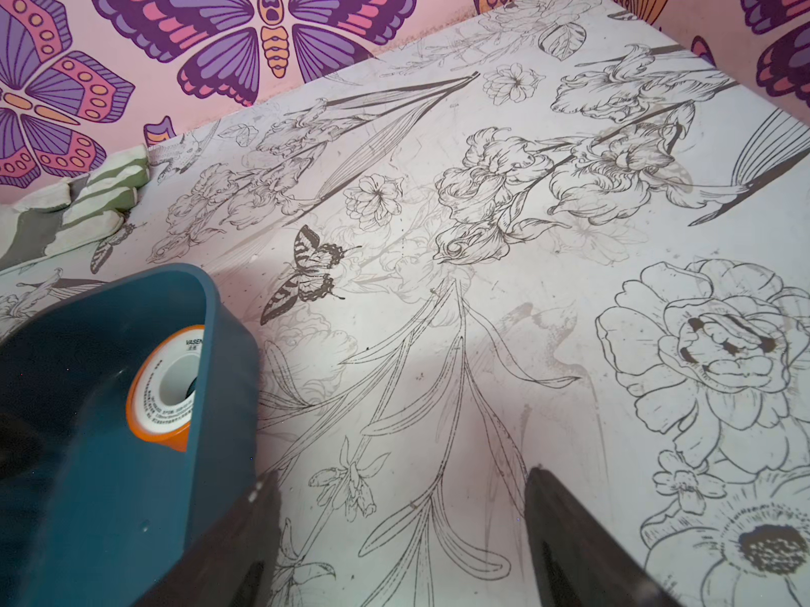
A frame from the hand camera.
Input: What's the approach distance from the fingertips to the labelled roll at (163, 386)?
Output: 10.8 centimetres
Input: Does the end effector have to travel left to line up with the labelled roll at (163, 386)?
Output: yes
